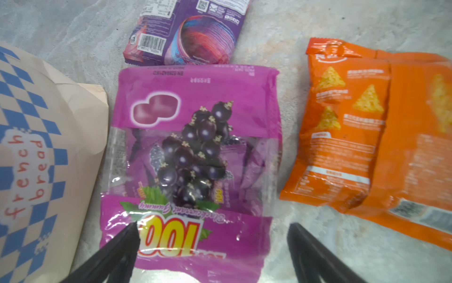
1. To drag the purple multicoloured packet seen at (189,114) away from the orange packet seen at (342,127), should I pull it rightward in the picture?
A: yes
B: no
B: no
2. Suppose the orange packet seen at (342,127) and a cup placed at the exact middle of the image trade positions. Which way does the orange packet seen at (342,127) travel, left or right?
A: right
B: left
B: left
